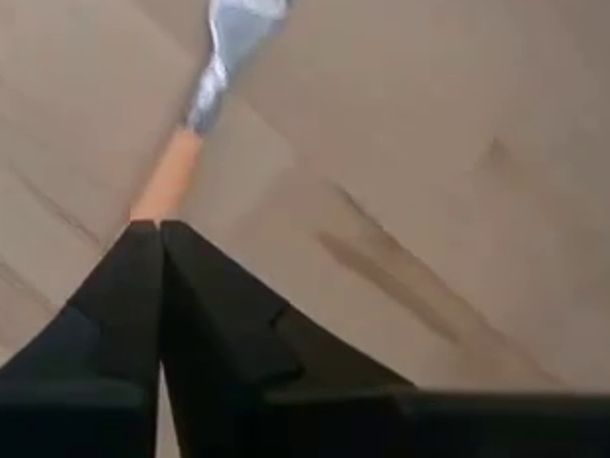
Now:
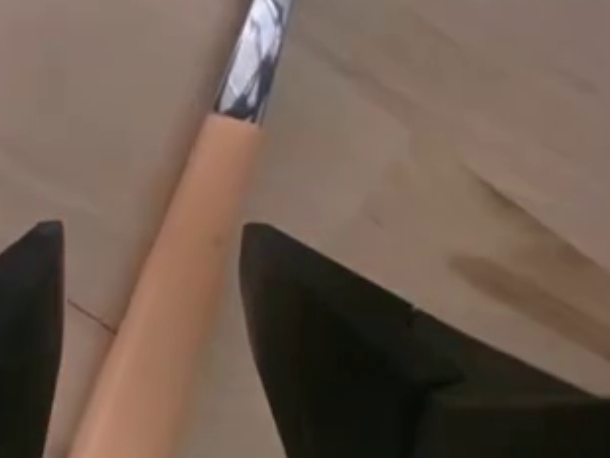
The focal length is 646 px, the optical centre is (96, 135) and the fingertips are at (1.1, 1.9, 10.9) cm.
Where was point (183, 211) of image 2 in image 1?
[156, 181]
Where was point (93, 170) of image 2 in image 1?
[108, 151]
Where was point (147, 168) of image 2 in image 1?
[138, 153]
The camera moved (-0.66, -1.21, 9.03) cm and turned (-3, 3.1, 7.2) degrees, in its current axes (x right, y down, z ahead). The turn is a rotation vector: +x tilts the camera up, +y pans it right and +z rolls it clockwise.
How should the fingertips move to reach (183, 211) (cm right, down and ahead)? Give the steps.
Match in image 1: (156, 181)
Lens distortion: small
Without the rotation = (156, 181) rotated by (3, -3.1, -7.2) degrees = (124, 141)
Parallax in y = 141 − 211 = -70 px
Pixels from centre = 141 − 135 = 6 px
Depth = (focal length × move down − pixels from centre × move ahead) ÷ parallax = (646 × (-1.21) − 6 × 9.03) ÷ (-70) = (-781.66 − 54.18) ÷ (-70) = -835.84 ÷ (-70) = 11.9 cm
Right of the camera = (x − centre x) × depth ÷ focal length = (183 − 96) × 11.9 ÷ 646 = 1.6 cm
Down from the camera = (y − centre y) × depth ÷ focal length = (211 − 135) × 11.9 ÷ 646 = 1.4 cm
Offset = (right, down, depth) − fingertips = (1.6, 1.4, 11.9) − (1.1, 1.9, 10.9) = (0.5, -0.5, 1.0) cm
If I closed now, would that point be between the fingertips? maybe
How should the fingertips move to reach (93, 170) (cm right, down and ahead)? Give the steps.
Match in image 1: (108, 151)
Lens distortion: small
Without the rotation = (108, 151) rotated by (3, -3.1, -7.2) degrees = (73, 118)
Parallax in y = 118 − 170 = -52 px
Pixels from centre = 118 − 135 = -17 px
Depth = (focal length × move down − pixels from centre × move ahead) ÷ parallax = (646 × (-1.21) − (-17) × 9.03) ÷ (-52) = (-781.66 − (-153.51)) ÷ (-52) = -628.15 ÷ (-52) = 12.1 cm
Right of the camera = (x − centre x) × depth ÷ focal length = (93 − 96) × 12.1 ÷ 646 = -0.1 cm
Down from the camera = (y − centre y) × depth ÷ focal length = (170 − 135) × 12.1 ÷ 646 = 0.7 cm
Offset = (right, down, depth) − fingertips = (-0.1, 0.7, 12.1) − (1.1, 1.9, 10.9) = (-1.2, -1.2, 1.2) cm
If I closed now, would that point be between the fingertips? no
